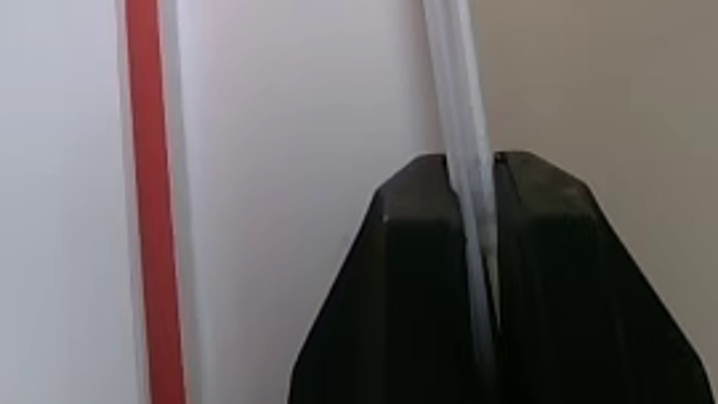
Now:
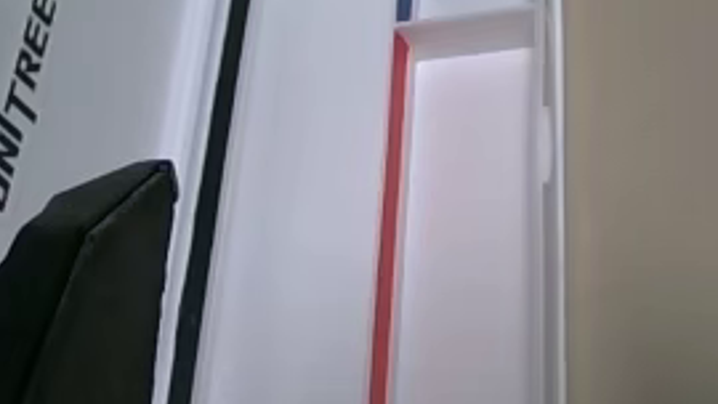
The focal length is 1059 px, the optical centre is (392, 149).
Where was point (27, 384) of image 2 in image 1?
on the gripper
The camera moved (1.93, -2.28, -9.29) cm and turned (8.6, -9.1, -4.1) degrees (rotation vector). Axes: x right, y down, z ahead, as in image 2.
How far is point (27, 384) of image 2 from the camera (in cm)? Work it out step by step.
Match in image 1: it moves with the camera, so can't triangulate
Estimated depth ≈ 8.5 cm
